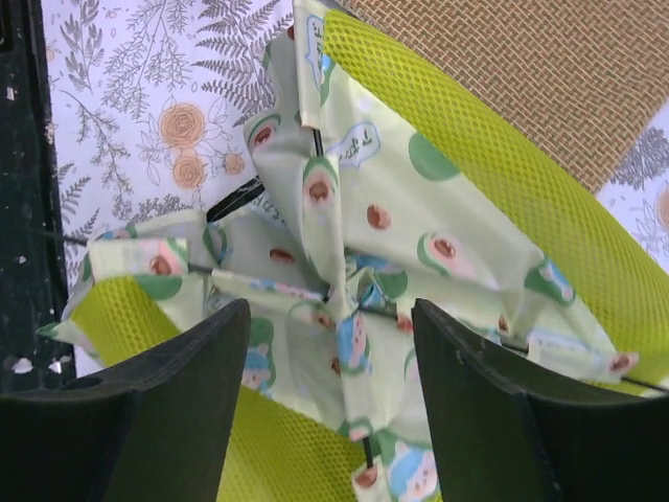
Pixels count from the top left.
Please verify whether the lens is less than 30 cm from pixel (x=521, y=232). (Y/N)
Y
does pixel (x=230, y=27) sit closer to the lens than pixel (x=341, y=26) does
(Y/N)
N
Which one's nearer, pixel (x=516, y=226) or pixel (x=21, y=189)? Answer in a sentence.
Pixel (x=516, y=226) is in front.
